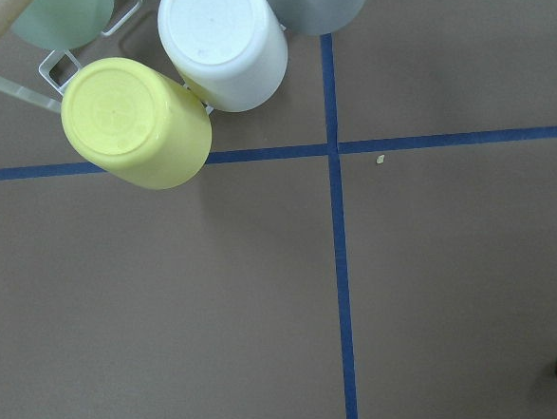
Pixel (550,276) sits 0.37 meters from the camera.
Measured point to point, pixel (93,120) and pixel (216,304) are 0.21 meters apart.
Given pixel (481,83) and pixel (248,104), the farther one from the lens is pixel (481,83).
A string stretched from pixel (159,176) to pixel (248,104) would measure 0.08 meters.
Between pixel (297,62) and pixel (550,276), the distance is 0.28 meters.
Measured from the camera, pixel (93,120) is 0.23 meters away.
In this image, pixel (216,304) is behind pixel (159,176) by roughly 0.12 meters.
